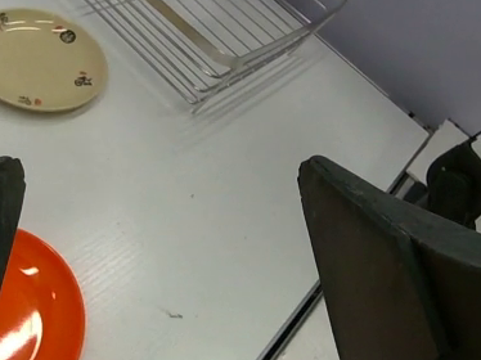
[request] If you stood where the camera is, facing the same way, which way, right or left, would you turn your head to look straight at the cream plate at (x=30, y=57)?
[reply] left
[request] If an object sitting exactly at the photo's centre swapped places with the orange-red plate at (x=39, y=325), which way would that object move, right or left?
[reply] left
